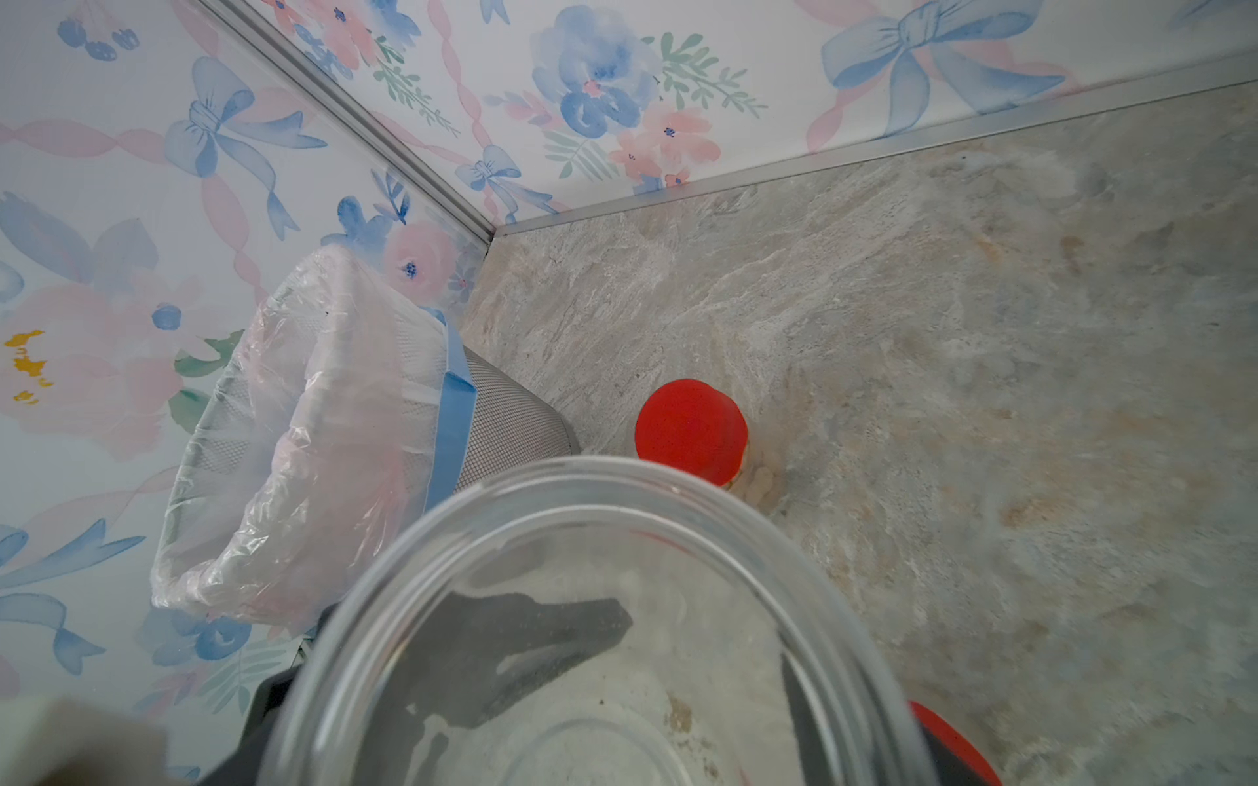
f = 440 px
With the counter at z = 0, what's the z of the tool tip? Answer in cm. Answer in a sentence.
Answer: The drop is 28.3 centimetres.
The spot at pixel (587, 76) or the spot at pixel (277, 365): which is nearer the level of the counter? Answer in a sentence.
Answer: It's the spot at pixel (587, 76).
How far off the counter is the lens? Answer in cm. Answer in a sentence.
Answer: The camera is at 37.1 centimetres.
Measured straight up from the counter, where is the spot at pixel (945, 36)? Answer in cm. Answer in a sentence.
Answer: It's 5.9 centimetres up.
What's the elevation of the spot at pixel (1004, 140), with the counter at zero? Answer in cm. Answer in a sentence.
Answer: Its height is 0.0 centimetres.
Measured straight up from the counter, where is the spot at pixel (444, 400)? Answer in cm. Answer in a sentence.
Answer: It's 20.1 centimetres up.
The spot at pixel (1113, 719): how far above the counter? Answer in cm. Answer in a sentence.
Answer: It's 0.0 centimetres up.
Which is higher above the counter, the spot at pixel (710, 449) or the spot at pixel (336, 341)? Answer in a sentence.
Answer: The spot at pixel (336, 341) is higher.
